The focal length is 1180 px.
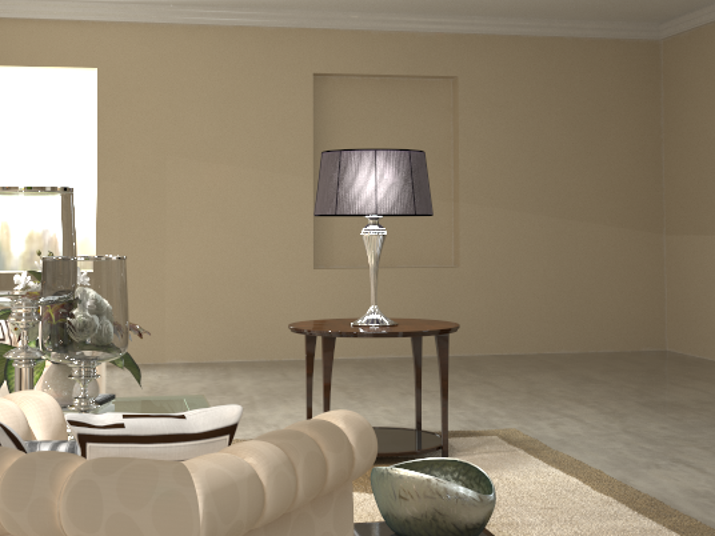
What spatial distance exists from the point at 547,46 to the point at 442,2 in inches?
41.8

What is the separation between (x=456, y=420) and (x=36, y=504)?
389cm

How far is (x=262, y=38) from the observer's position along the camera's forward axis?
7900 millimetres

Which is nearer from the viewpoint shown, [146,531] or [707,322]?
[146,531]

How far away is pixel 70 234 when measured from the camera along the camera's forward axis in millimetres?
2902

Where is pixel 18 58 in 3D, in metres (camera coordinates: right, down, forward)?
(-2.21, -1.36, 7.58)

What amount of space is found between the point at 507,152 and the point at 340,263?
4.62 ft

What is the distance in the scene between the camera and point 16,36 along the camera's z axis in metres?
7.57

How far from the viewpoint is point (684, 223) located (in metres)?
8.25

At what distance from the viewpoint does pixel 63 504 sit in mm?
1743

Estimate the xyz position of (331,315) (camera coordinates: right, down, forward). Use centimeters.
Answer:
(-18, 32, 806)

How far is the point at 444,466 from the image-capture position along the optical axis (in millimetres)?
2905

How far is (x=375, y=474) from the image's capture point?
2857mm

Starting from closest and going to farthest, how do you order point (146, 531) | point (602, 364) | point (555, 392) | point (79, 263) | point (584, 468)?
point (146, 531), point (79, 263), point (584, 468), point (555, 392), point (602, 364)

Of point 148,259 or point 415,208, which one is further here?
point 148,259

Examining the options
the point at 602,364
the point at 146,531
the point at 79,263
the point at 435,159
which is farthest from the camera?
the point at 435,159

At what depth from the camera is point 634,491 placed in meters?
4.00

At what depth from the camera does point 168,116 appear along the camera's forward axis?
7789mm

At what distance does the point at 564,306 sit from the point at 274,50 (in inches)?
107

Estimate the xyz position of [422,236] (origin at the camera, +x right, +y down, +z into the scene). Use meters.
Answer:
(0.46, -0.22, 8.33)

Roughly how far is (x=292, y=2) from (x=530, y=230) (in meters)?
2.32

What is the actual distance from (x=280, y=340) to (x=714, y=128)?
3.22 metres
